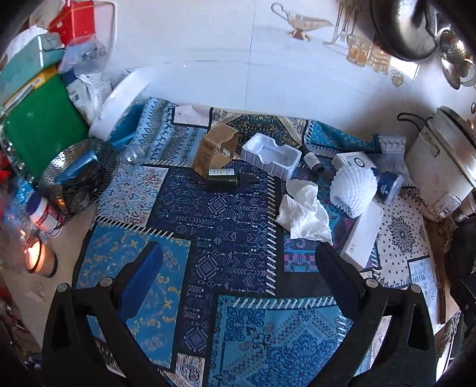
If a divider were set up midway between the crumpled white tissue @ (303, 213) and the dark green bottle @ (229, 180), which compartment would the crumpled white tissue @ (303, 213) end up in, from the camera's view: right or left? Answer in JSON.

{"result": "right"}

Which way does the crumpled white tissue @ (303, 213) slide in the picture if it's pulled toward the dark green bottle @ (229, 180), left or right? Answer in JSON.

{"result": "left"}

